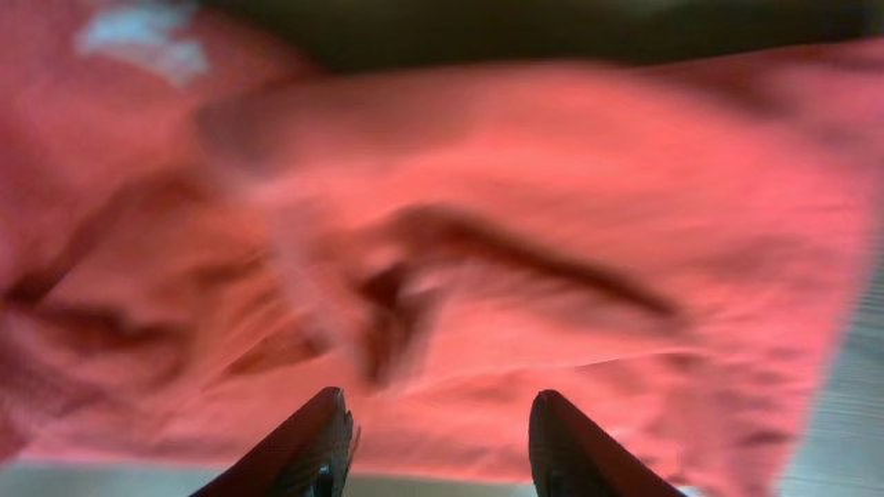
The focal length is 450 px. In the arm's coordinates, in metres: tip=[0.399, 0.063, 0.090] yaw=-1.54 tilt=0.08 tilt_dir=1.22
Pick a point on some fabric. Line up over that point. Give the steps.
Fabric: at (456, 239)
Spot straight below the gripper: (453, 262)
Offset right in the picture ~ 0.000 m
Offset up in the picture ~ 0.007 m
Picture right, in the arm's axes = (cos(yaw), sin(yaw)) = (cos(-1.54), sin(-1.54)) = (0.031, -1.000)
Picture up, in the arm's axes = (-sin(yaw), cos(yaw)) = (1.000, 0.031)
Move = offset right * picture right + offset up * picture up = 0.000 * (0.031, -1.000) + 0.007 * (1.000, 0.031) = (0.007, 0.000) m
Goal = tip + move = (0.399, 0.063) + (0.007, 0.000) = (0.406, 0.063) m
Distance to move = sqrt(0.007**2 + 0.000**2) = 0.007 m
Already lined up (within 0.02 m)? 0.007 < 0.02, so yes
